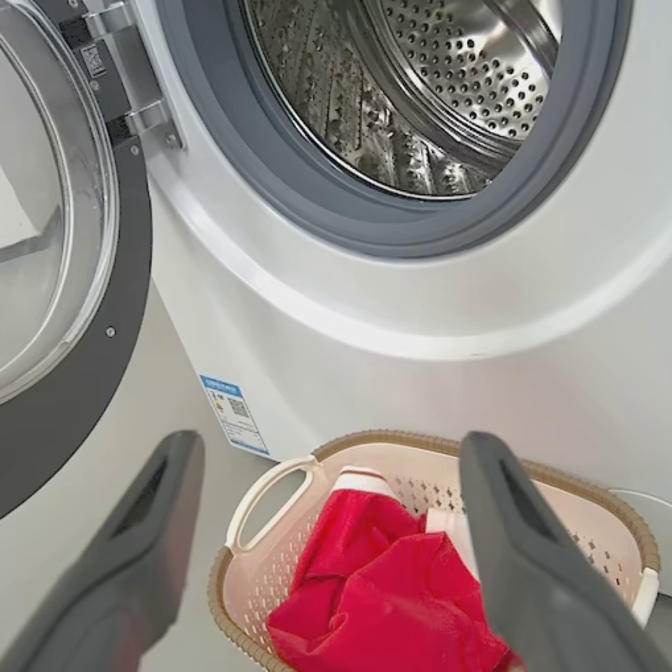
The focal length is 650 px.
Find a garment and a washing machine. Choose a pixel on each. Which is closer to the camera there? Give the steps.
Garment: at (379, 621), depth ≈ 43.0 cm
Washing machine: at (490, 123), depth ≈ 71.4 cm
Depths: 43.0 < 71.4
Closer to the camera: garment
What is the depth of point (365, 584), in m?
0.459
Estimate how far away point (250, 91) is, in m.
0.530
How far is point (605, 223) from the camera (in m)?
0.371
